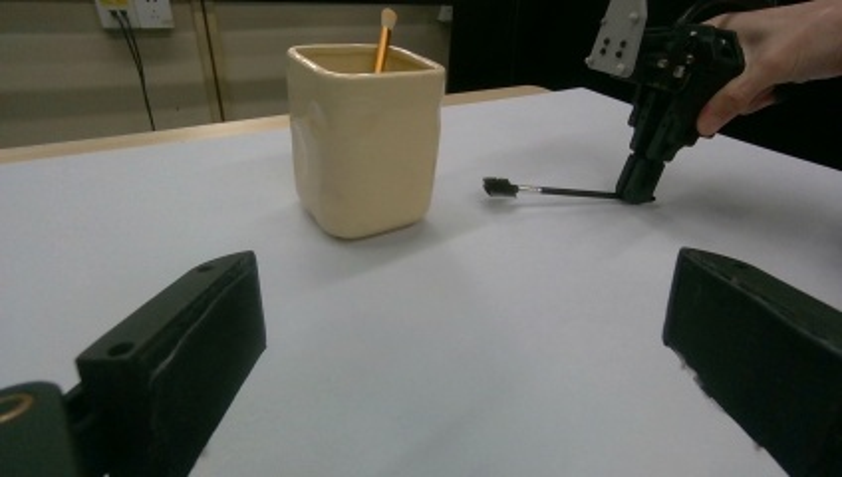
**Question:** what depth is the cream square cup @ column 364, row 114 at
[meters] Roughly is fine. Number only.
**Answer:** 0.24

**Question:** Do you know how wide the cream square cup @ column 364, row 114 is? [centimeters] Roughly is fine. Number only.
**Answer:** 10

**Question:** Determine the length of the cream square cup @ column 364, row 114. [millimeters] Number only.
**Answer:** 134

